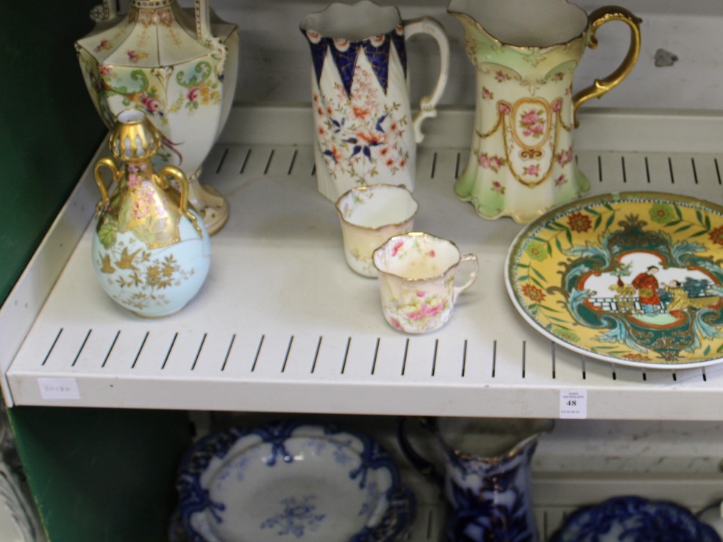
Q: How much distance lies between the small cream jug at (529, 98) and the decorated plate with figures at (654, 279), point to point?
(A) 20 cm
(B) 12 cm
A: (A) 20 cm
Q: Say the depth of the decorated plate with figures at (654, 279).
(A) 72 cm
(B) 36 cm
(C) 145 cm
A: (C) 145 cm
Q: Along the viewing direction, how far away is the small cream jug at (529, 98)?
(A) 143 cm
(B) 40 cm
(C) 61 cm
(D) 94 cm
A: (A) 143 cm
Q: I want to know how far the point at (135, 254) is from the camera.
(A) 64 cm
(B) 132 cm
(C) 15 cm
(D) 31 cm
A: (B) 132 cm
